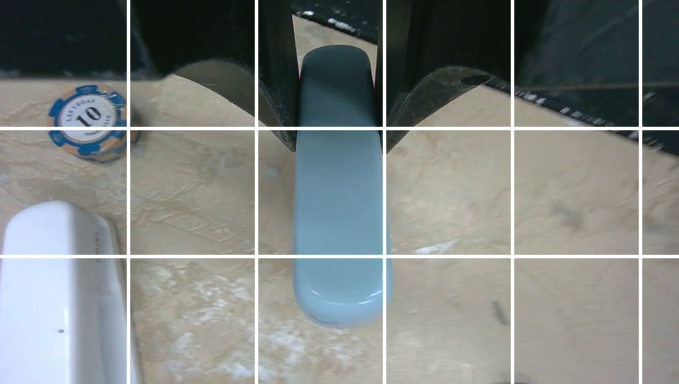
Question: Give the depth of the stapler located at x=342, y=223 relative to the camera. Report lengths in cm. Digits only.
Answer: 9.9

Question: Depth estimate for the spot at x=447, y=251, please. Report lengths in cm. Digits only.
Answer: 19.9

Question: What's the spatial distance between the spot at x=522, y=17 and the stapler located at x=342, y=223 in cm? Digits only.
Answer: 7.0

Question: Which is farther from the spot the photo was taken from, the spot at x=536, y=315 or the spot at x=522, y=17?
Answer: spot at x=536, y=315

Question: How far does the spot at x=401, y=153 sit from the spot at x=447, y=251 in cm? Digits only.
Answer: 6.3

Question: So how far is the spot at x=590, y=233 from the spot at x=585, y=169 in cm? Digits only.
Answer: 4.2

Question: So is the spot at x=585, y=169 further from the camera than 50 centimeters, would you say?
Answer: Nope

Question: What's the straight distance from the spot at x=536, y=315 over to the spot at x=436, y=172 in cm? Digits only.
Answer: 9.8

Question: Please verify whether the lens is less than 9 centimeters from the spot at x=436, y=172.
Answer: Nope

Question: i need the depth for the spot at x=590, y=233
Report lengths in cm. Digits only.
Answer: 21.3

